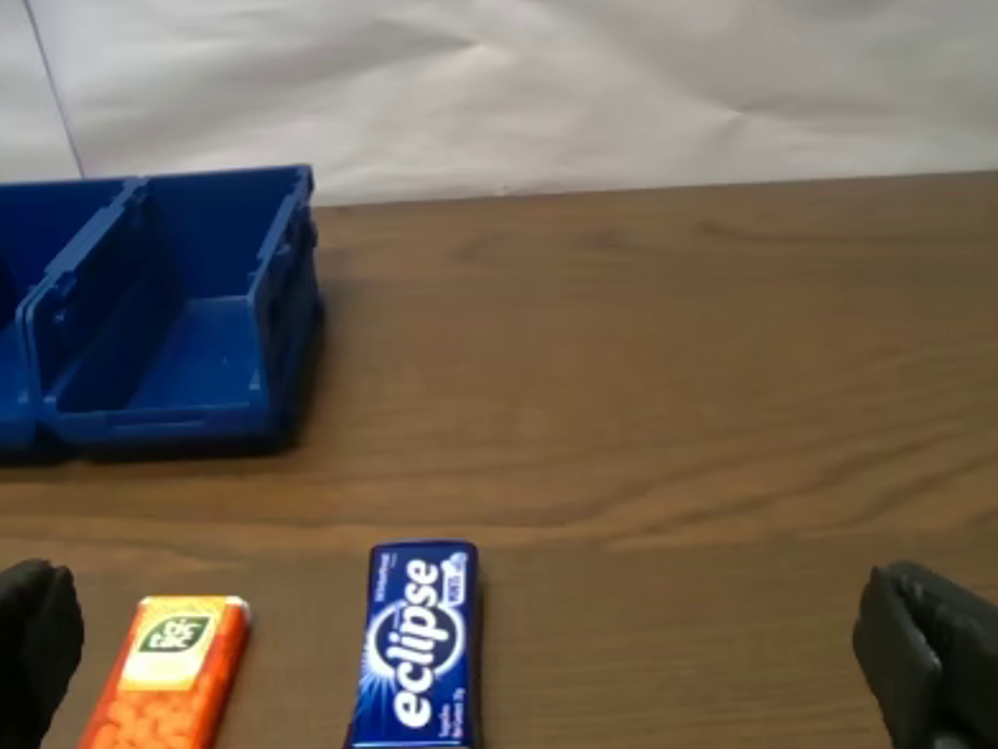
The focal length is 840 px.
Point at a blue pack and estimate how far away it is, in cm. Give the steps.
Pixel: (418, 663)
Edge pixels: (365, 647), (477, 647)
Apparent size = 477 - 365 = 112 px
Real size ≈ 3.6 cm
Depth = focal length × real size / apparent size = 840 × 3.6 / 112 = 27.0 cm
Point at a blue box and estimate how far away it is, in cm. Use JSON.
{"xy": [174, 306], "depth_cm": 48.4}
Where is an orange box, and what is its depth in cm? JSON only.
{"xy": [164, 696], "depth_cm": 25.8}
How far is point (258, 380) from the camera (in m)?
0.36
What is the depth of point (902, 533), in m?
0.32
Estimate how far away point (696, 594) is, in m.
0.30
